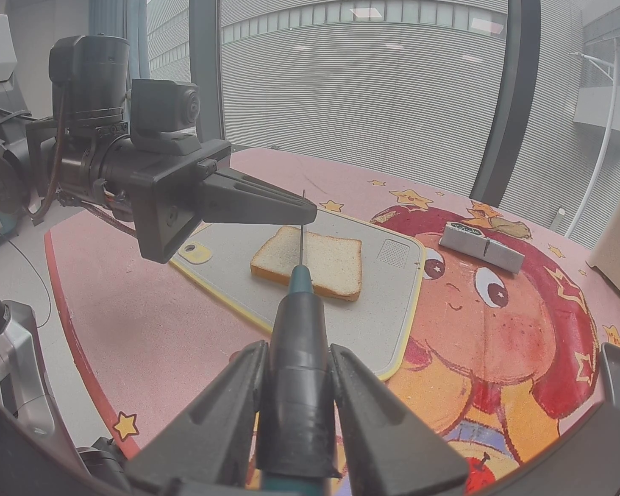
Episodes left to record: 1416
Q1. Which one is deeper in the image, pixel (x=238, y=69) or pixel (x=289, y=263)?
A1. Pixel (x=238, y=69)

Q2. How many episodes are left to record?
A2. There are 1416 episodes left to record.

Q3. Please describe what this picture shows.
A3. A gripper holds a tool with a dark handle over a slice of bread on a cutting board, while another robotic arm reaches in from the left above a table decorated with a cartoon character.

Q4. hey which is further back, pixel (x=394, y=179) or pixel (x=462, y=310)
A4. Pixel (x=394, y=179)

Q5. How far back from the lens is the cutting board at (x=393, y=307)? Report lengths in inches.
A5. ~7.4 in

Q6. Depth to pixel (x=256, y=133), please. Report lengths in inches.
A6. ~44.6 in

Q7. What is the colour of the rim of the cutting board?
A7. The rim of the cutting board is yellow.

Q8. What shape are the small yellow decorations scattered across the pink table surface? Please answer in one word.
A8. Star

